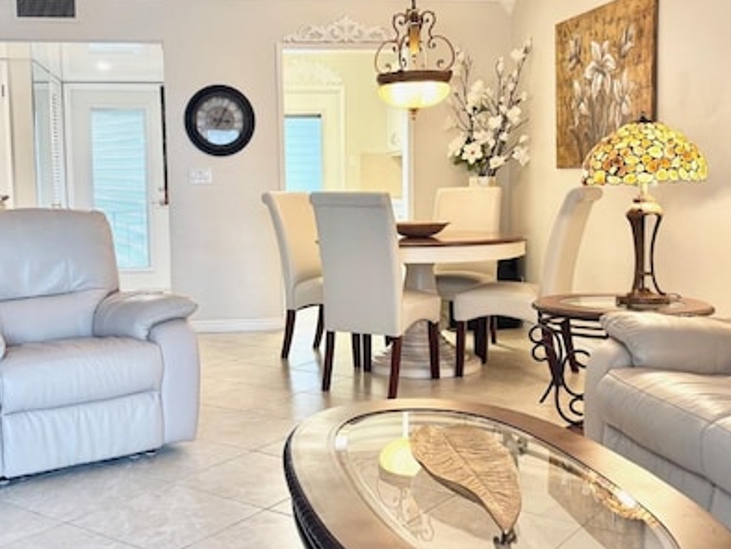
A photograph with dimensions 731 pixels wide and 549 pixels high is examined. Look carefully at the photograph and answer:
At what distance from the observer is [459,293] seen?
4.33 meters

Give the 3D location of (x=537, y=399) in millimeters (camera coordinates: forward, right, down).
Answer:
(3855, 846, 620)

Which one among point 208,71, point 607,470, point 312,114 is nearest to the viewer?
point 607,470

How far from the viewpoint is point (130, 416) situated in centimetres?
293

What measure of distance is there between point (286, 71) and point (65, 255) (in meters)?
4.99

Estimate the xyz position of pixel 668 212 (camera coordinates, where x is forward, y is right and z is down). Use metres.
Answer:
(3.97, 1.53, -0.32)

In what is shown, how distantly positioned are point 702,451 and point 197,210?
4.20 meters

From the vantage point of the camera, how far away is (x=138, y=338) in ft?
9.89

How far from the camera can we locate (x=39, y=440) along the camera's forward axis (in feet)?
9.03

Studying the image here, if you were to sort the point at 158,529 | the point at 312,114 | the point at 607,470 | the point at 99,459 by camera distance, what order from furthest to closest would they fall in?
the point at 312,114
the point at 99,459
the point at 158,529
the point at 607,470

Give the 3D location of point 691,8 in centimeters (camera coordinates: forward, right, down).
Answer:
(373, 155, -128)

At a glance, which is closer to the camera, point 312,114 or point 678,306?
point 678,306

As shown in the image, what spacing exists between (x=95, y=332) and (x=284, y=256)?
163cm

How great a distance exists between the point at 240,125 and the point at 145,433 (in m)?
3.15

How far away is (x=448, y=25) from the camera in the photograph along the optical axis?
5.84 meters

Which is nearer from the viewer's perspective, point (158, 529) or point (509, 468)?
point (509, 468)

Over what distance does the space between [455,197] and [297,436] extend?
3557mm

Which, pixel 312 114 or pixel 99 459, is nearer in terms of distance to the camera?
pixel 99 459

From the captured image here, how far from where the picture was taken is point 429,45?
5.71 m

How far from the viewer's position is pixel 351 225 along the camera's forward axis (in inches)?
145

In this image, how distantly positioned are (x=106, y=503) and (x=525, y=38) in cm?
448

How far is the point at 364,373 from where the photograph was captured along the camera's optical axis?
4.43 metres

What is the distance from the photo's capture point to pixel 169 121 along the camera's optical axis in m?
5.48
